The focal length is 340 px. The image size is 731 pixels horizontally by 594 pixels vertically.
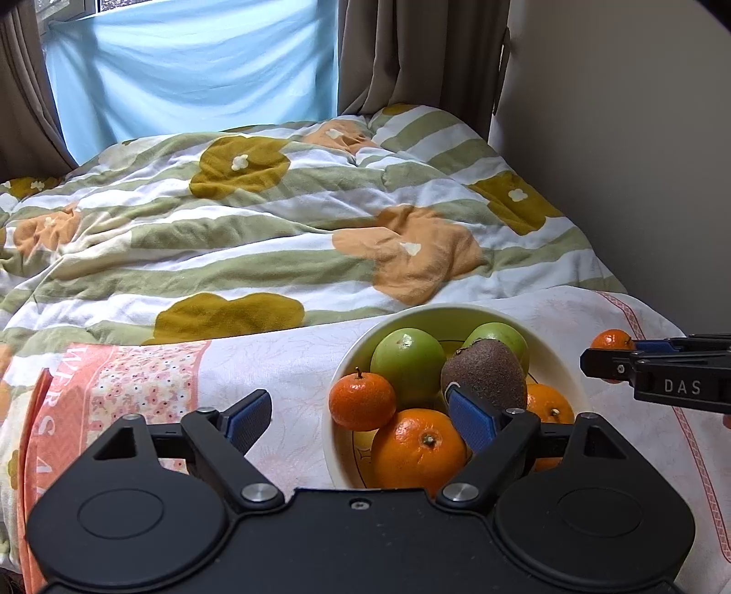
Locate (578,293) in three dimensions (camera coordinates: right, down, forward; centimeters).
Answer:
(26.3, -2.9, 35.0)

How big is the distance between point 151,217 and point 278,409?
65.8 cm

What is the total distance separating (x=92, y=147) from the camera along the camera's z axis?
0.957 m

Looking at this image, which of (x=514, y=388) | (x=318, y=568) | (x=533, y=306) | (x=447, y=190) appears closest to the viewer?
(x=318, y=568)

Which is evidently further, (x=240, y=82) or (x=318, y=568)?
(x=240, y=82)

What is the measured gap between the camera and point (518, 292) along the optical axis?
0.577 meters

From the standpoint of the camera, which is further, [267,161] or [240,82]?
[240,82]

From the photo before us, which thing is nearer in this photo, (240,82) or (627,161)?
(627,161)

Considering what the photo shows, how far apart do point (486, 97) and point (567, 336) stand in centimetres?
117.8

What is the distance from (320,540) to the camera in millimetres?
50

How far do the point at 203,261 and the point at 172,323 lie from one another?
0.472 feet

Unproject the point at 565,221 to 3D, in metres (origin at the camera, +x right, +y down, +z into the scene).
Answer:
(0.475, -0.221, 0.665)

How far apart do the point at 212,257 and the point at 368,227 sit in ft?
1.042

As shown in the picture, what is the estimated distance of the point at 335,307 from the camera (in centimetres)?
52.8

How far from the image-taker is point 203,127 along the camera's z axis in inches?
42.72

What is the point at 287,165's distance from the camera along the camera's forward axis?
0.708 m

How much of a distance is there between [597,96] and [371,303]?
0.909m

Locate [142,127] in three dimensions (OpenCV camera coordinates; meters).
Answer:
(-0.867, -0.757, 0.995)

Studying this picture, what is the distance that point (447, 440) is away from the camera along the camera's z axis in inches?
7.15

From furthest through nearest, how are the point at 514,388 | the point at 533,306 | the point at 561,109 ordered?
the point at 561,109 > the point at 533,306 > the point at 514,388

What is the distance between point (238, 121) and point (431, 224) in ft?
3.164

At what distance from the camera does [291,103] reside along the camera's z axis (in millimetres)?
1131

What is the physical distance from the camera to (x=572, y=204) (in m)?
0.885
